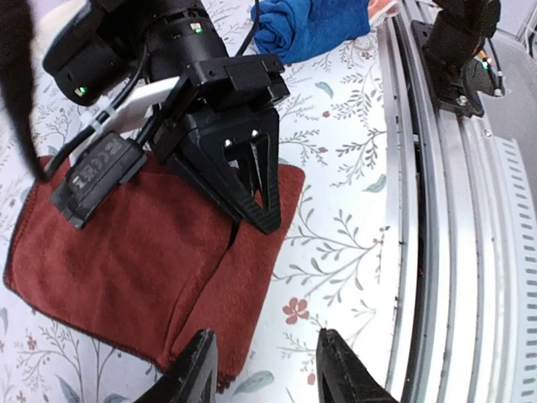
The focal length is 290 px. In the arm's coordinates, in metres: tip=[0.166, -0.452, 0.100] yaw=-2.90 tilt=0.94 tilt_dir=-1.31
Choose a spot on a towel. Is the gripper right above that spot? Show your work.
Towel: pixel (152, 274)
Spot straight below the gripper: (271, 341)
Offset right in the image ≈ -0.084 m
Offset up in the image ≈ 0.042 m
Image right, in the arm's axes = (cos(yaw), sin(yaw)) = (cos(-2.90), sin(-2.90)) = (-0.971, -0.239)
Image up, in the arm's axes = (-sin(yaw), cos(yaw)) = (0.239, -0.971)
Move = offset right * image right + offset up * image up = -0.084 * (-0.971, -0.239) + 0.042 * (0.239, -0.971) = (0.092, -0.021) m
New position = tip + move = (0.166, -0.452) + (0.092, -0.021) = (0.258, -0.473) m
Distance to move = sqrt(0.092^2 + (-0.021)^2) = 0.094 m
Lined up (within 0.02 m)? 0.094 >= 0.02, so no
